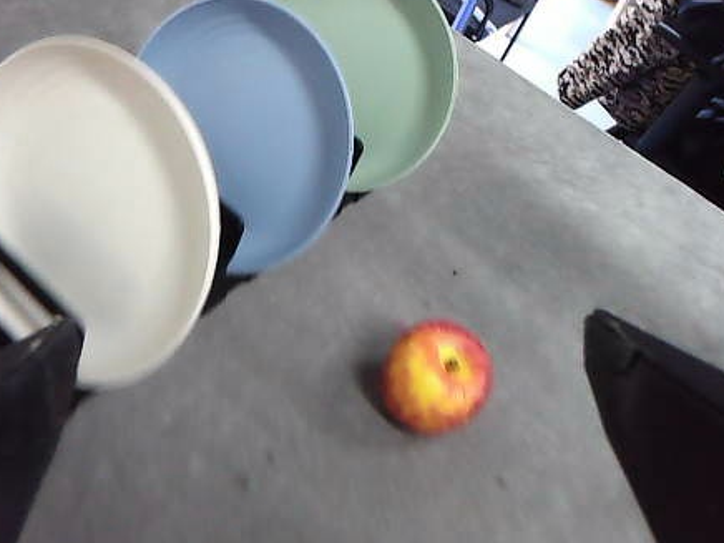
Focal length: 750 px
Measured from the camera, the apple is 50.2 cm away.
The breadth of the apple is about 7.2 cm.
